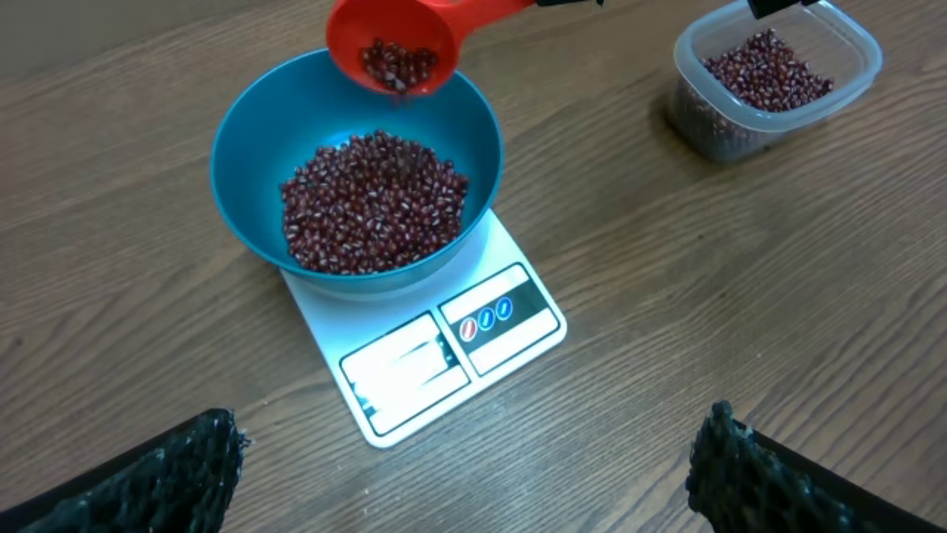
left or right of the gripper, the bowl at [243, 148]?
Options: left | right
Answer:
left
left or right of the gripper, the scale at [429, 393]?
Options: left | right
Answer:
left
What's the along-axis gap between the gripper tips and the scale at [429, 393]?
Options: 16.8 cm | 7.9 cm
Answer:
16.8 cm
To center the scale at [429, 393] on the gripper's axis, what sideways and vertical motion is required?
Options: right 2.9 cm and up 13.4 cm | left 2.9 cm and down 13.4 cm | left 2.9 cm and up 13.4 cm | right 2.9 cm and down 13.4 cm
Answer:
left 2.9 cm and down 13.4 cm
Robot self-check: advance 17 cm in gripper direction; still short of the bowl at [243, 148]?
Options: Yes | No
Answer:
Yes
